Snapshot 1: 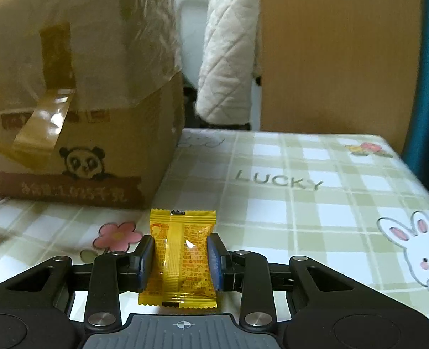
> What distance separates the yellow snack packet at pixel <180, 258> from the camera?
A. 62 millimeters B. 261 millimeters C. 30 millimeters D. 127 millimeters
D.
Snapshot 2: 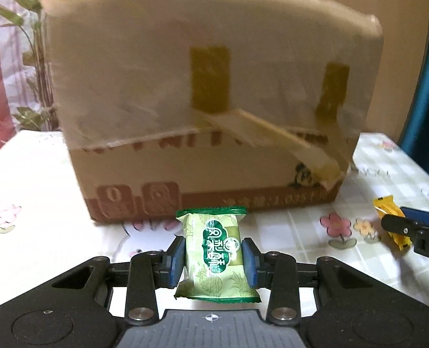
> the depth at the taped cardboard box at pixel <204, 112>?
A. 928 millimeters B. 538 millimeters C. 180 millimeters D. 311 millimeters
C.
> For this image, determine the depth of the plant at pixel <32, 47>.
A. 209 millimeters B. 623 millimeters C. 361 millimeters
B.
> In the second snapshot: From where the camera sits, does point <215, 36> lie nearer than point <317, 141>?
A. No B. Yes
B.
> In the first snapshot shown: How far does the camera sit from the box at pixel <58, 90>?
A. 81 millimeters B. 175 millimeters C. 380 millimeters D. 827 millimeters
B.
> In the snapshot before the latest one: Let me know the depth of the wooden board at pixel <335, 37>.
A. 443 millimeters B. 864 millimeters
A.
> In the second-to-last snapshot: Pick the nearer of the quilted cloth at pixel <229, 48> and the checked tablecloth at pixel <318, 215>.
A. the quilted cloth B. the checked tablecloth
B.
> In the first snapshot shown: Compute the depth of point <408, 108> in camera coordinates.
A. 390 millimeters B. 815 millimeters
A.
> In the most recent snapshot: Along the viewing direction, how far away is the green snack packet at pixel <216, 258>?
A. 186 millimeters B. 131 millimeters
B.
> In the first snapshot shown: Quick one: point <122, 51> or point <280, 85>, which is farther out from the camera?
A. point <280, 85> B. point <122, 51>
A.
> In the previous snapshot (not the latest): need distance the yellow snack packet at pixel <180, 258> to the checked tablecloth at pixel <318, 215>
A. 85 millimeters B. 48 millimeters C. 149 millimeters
C.
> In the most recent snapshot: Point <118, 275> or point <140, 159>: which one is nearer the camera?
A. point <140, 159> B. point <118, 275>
B.
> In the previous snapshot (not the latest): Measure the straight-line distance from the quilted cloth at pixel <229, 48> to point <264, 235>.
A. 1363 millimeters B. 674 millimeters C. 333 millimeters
B.
